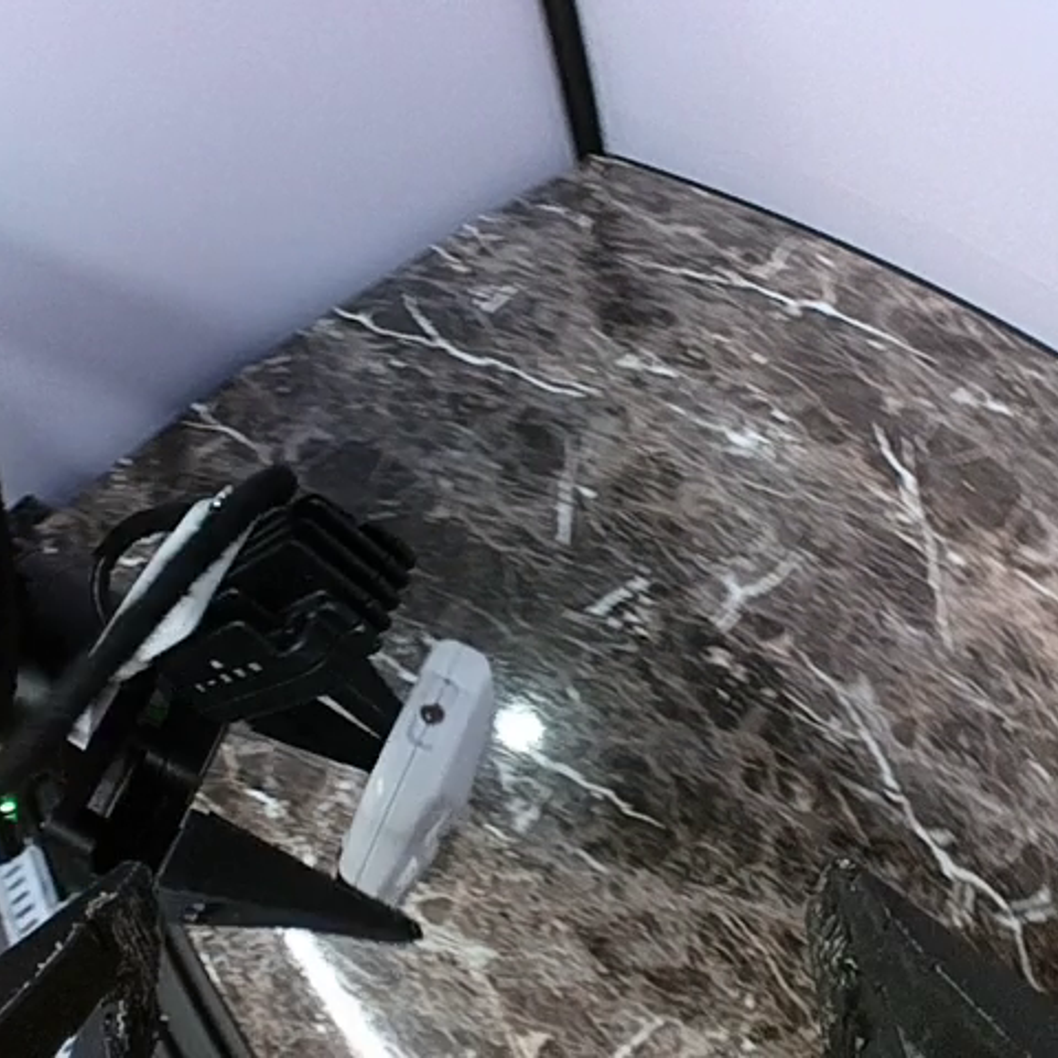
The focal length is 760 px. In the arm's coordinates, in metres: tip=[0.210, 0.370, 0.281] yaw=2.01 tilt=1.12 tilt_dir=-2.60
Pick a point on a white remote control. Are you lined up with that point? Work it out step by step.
White remote control: pixel (426, 770)
Where the gripper would land if lowered vertically: (610, 995)
Error right in the picture ≈ -0.034 m
Error up in the picture ≈ 0.053 m
Picture right, in the arm's axes = (cos(yaw), sin(yaw)) = (cos(2.01), sin(2.01)) = (-0.425, 0.905)
Picture up, in the arm's axes = (-sin(yaw), cos(yaw)) = (-0.905, -0.425)
Move = error right × picture right + error up × picture up = -0.034 × (-0.425, 0.905) + 0.053 × (-0.905, -0.425) = (-0.034, -0.053) m
New position = tip + move = (0.210, 0.370) + (-0.034, -0.053) = (0.176, 0.317) m
Distance to move = √((-0.034)² + (-0.053)²) = 0.063 m
Lined up (within 0.02 m)? 0.063 ≥ 0.02, so no
